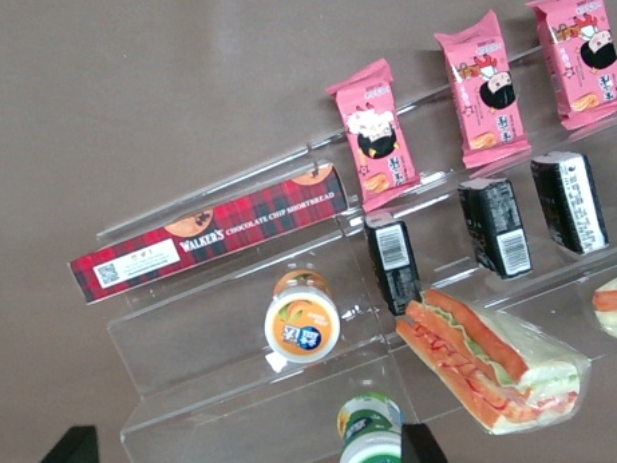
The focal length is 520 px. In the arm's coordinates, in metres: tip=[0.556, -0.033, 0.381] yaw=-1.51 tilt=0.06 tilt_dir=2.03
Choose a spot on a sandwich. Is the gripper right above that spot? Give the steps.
Sandwich: pixel (511, 375)
Spot straight below the gripper: (300, 249)
Error right in the image ~ 0.128 m
Error up in the image ~ -0.040 m
Image right, in the arm's axes = (cos(yaw), sin(yaw)) = (cos(-1.51), sin(-1.51)) = (0.061, -0.998)
Image up, in the arm's axes = (-sin(yaw), cos(yaw)) = (0.998, 0.061)
Move = error right * image right + error up * image up = 0.128 * (0.061, -0.998) + (-0.040) * (0.998, 0.061) = (-0.032, -0.130) m
Target = tip + move = (0.556, -0.033) + (-0.032, -0.130) = (0.524, -0.163) m
Length of the move = sqrt((-0.032)**2 + (-0.130)**2) = 0.134 m
Lined up (within 0.02 m)? 0.134 >= 0.02, so no
